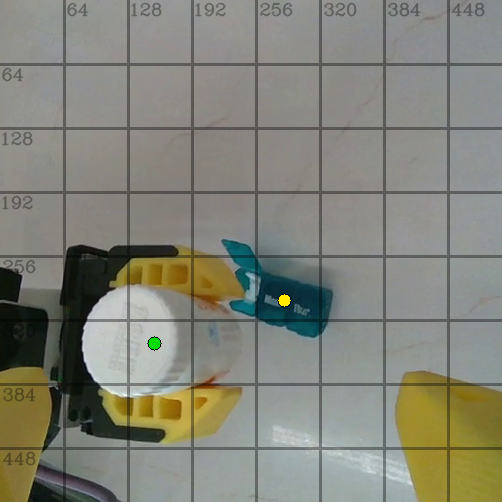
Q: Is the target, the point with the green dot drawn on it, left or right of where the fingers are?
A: Left
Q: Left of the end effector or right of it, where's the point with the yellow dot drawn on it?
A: Right
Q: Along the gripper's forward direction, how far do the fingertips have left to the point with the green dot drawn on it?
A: 5.4 cm
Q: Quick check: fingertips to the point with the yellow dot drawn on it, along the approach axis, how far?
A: 23.2 cm
